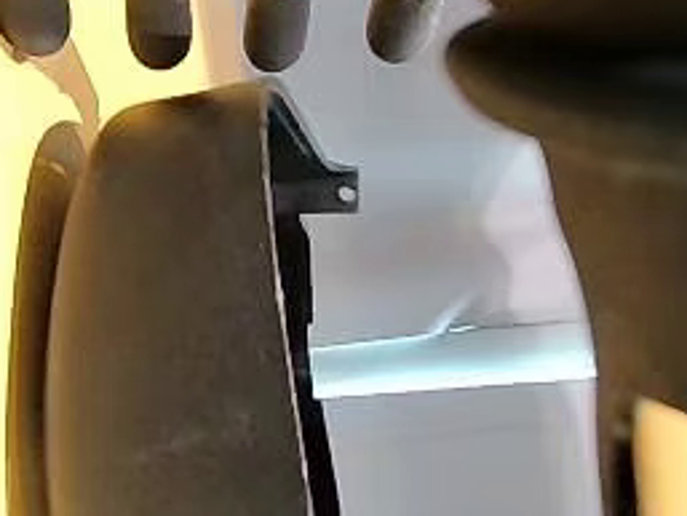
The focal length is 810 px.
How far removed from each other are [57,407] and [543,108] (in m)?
0.125

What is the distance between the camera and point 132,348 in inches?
6.16

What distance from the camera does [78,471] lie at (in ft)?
0.515

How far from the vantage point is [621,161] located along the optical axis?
0.064 metres

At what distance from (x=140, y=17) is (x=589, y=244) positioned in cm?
11.6

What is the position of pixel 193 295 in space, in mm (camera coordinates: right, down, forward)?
(-29, 7, 156)

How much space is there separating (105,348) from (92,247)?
0.020 metres

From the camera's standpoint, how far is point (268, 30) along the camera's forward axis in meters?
0.172

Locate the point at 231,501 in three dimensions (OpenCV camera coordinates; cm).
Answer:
(-2.1, 4.5, 15.4)

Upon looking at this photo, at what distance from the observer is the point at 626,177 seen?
0.065 meters

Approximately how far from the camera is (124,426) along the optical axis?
15.5 cm

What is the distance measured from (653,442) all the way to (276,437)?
9.0cm

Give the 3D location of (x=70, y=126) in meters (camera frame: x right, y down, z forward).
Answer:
(-0.071, -0.034, 0.203)

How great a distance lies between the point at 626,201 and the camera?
0.066 meters

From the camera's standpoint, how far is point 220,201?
0.149 m

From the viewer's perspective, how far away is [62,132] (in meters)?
0.198
